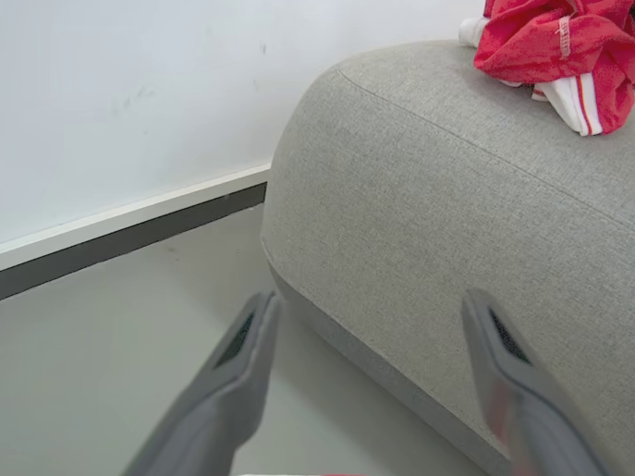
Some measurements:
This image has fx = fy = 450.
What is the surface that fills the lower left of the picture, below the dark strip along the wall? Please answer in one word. Floor
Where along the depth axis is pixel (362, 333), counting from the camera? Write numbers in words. four hundred forty-two millimetres
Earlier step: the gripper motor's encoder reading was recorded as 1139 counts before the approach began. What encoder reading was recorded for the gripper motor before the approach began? 1139 counts
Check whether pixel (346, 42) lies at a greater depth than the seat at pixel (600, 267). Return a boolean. true
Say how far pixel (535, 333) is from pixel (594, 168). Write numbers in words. one hundred twenty-nine millimetres
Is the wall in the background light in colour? Yes, it is.
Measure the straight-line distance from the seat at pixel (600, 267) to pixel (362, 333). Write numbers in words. two hundred twenty-five millimetres
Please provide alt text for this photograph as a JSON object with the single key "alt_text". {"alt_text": "Gripper fingers in front of a grey upholstered piece of furniture with red and white fabric lying on top, beside a pale wall."}
